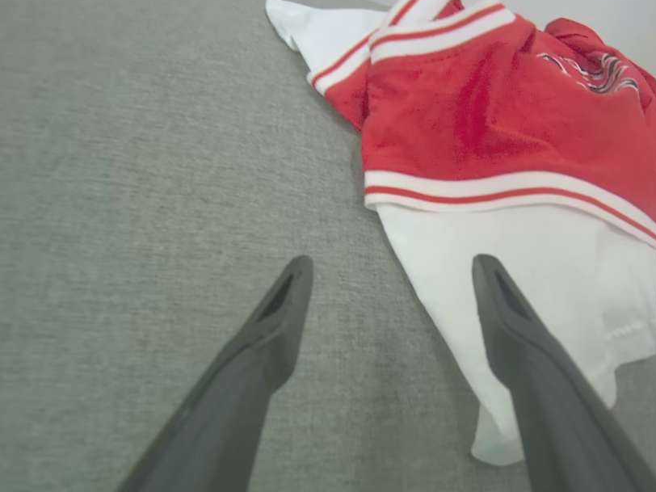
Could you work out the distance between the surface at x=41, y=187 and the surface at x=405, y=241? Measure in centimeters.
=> roughly 13.5 cm
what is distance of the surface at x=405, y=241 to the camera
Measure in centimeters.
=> It's 15.9 cm away.
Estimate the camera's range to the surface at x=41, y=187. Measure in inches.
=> Estimated at 6.0 in.
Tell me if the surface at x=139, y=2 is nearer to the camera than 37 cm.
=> yes
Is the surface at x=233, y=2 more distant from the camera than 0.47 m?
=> no
